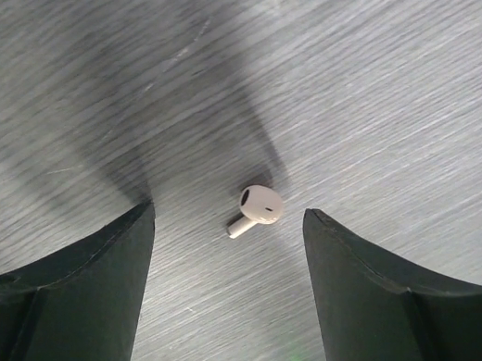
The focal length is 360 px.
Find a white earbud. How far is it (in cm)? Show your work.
Pixel: (260, 204)
Edges: (244, 190), (257, 223)
Apparent span = sqrt((257 - 244)**2 + (223 - 190)**2) = 35 px
True span ~ 1.5 cm
Distance = focal length * true span / apparent span = 360 * 1.5 / 35 = 15.4 cm
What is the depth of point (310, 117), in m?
0.140
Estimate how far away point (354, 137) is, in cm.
15.2
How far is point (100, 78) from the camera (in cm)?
11.2
